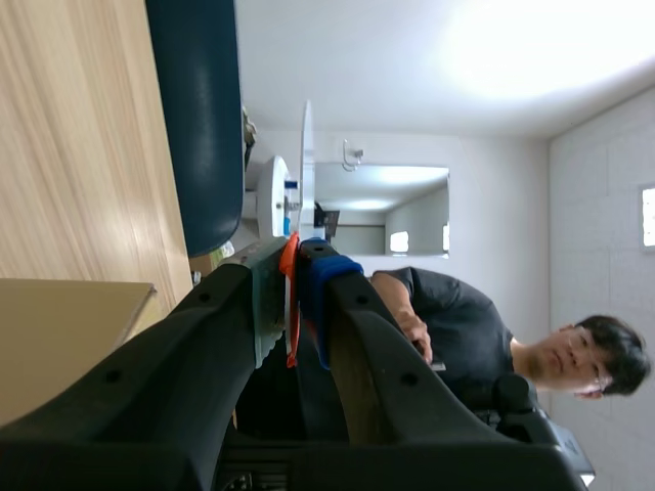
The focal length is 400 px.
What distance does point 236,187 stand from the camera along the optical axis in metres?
0.601

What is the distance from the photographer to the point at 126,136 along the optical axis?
371 mm

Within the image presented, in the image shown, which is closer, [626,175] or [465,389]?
[465,389]

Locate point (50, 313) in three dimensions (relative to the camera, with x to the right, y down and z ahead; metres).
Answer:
(-0.117, 0.029, 0.164)

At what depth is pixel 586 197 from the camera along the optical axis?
240.2cm

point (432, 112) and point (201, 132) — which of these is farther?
point (432, 112)

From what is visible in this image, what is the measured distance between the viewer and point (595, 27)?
1.531 metres

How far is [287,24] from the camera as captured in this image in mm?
1590

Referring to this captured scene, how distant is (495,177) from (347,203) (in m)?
1.059

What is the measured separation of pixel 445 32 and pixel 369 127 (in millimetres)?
1074

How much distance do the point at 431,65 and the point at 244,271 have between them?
201.8cm

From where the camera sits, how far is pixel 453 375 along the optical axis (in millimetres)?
1040

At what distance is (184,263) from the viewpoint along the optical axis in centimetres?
55.4

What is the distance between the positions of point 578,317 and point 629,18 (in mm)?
1682

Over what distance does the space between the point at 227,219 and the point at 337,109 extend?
1.949 meters

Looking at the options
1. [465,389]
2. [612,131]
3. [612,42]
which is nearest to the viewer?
[465,389]

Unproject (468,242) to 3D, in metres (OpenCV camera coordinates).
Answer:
(0.924, -0.002, 2.749)

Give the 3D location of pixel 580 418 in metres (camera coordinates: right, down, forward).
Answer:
(1.513, 1.077, 2.420)

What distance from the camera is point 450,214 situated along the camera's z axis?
8.998 feet

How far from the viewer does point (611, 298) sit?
2.201 m

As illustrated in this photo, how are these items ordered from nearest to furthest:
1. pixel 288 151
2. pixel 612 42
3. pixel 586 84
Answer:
1. pixel 612 42
2. pixel 586 84
3. pixel 288 151

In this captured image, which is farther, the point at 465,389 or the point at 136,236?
the point at 465,389

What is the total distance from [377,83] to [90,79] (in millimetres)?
1932
